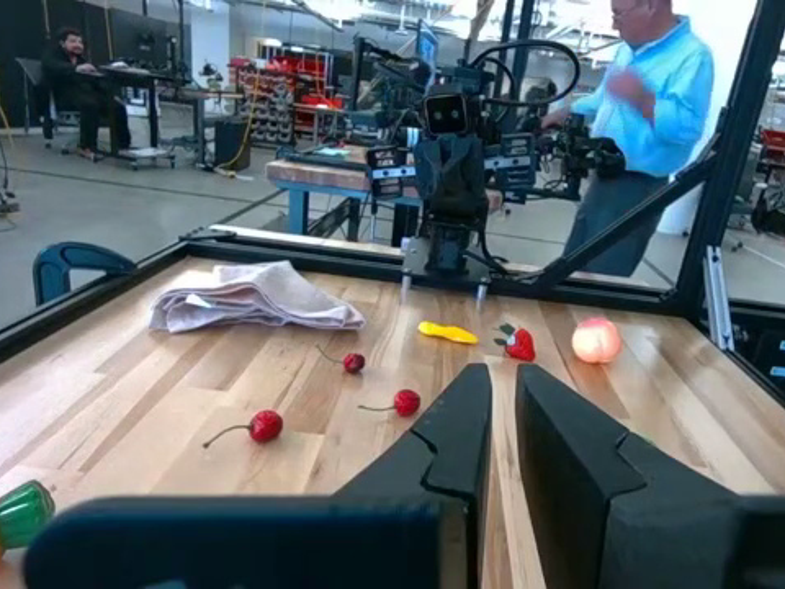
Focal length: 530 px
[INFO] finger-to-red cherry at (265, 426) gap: 30.5 cm
